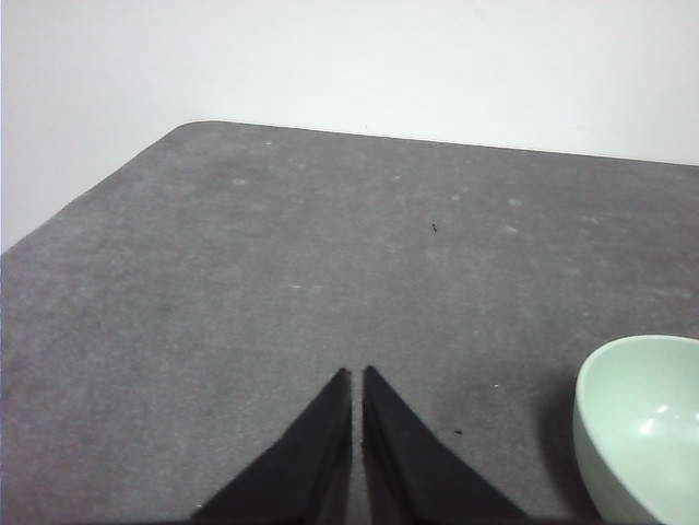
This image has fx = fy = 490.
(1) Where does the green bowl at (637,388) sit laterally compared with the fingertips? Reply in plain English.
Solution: I need to move sideways to line up with the green bowl at (637,388), and the move is 15.0 cm to the right.
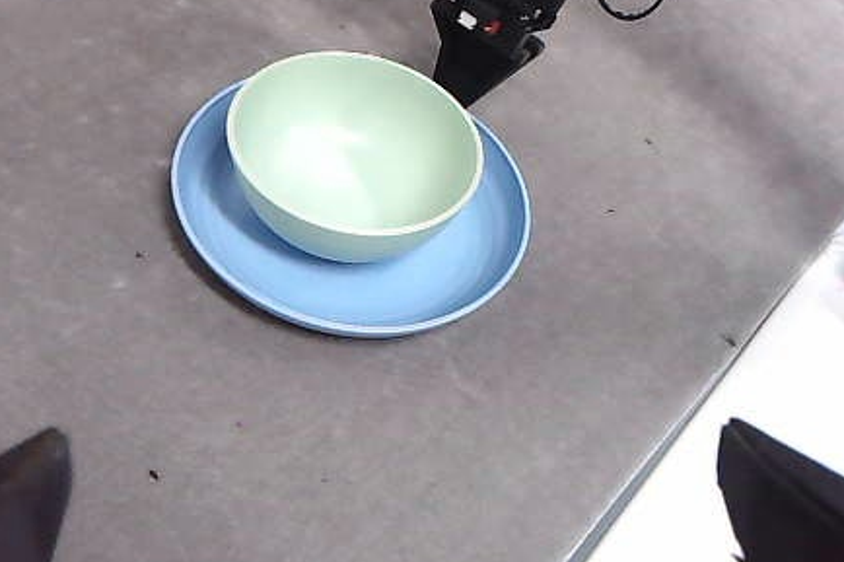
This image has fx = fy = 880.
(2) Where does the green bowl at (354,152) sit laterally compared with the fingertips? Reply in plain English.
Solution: I need to move sideways to line up with the green bowl at (354,152), and the move is 2.6 cm to the left.
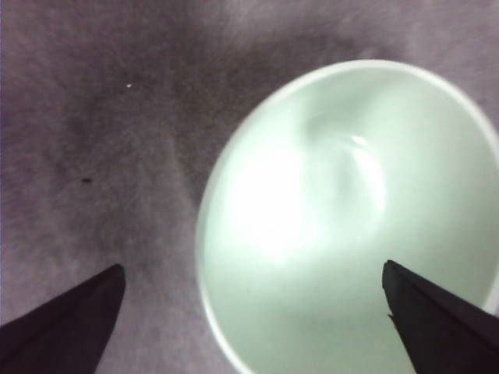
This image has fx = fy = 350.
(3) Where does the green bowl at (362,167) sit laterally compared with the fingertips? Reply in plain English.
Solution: I need to move sideways to line up with the green bowl at (362,167), and the move is 5.8 cm to the right.
